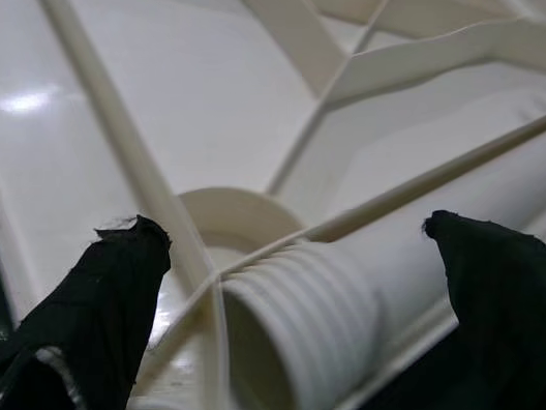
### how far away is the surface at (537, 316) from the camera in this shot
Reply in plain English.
About 6.7 centimeters from the camera.

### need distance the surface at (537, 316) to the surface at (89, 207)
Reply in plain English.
15.3 centimeters

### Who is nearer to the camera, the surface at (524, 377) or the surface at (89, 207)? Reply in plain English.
I'd say the surface at (524, 377).

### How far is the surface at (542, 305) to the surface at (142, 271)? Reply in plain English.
Best guess: 7.0 centimeters.

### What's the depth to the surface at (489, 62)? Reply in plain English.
It's about 30.6 centimeters away.

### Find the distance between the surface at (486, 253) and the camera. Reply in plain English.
The surface at (486, 253) sits about 8.1 centimeters away.

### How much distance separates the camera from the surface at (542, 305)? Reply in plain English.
That's 6.6 centimeters.

